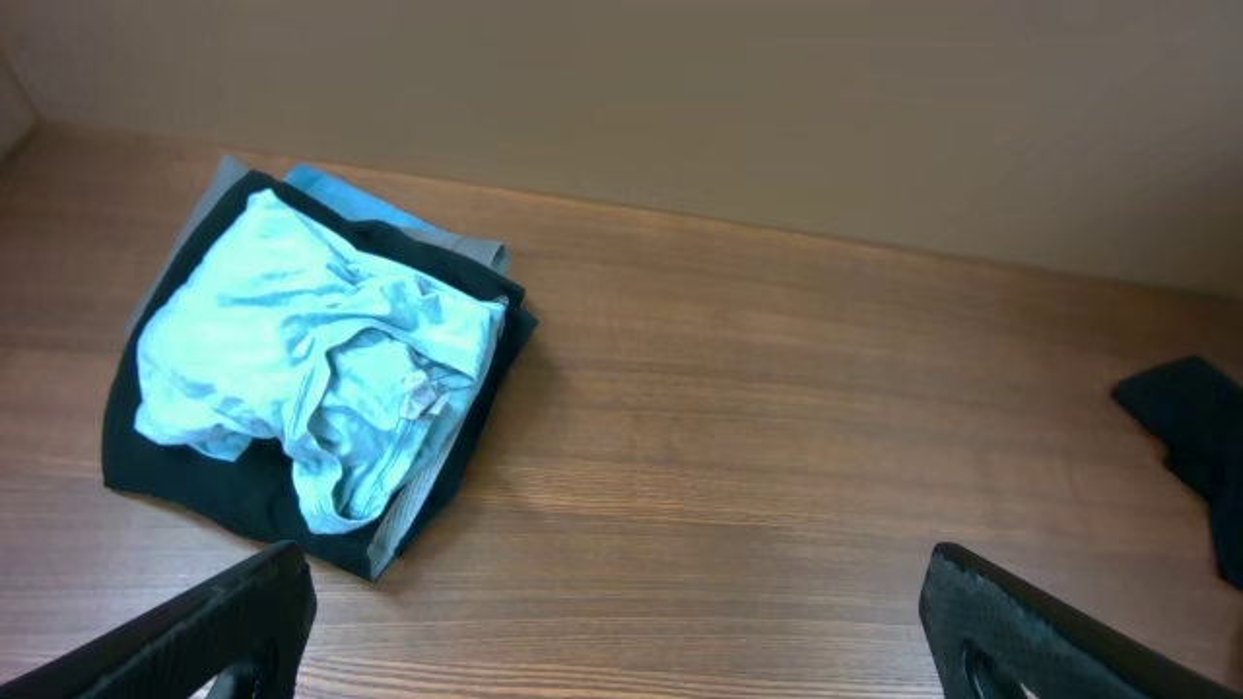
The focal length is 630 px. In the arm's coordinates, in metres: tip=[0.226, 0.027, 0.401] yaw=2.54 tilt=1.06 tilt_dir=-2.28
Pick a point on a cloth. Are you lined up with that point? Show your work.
Cloth: pixel (313, 348)
Going straight down, the gripper lands: below the picture
Error right in the picture ~ -0.149 m
Error up in the picture ~ 0.202 m
Picture right, in the arm's axes = (cos(yaw), sin(yaw)) = (cos(2.54), sin(2.54)) = (-0.824, 0.566)
Picture up, in the arm's axes = (-sin(yaw), cos(yaw)) = (-0.566, -0.824)
Move = error right * picture right + error up * picture up = -0.149 * (-0.824, 0.566) + 0.202 * (-0.566, -0.824) = (0.008, -0.251) m
New position = tip + move = (0.226, 0.027) + (0.008, -0.251) = (0.234, -0.224) m
Distance to move = sqrt(0.008**2 + (-0.251)**2) = 0.251 m
Lined up (within 0.02 m)? 0.251 >= 0.02, so no
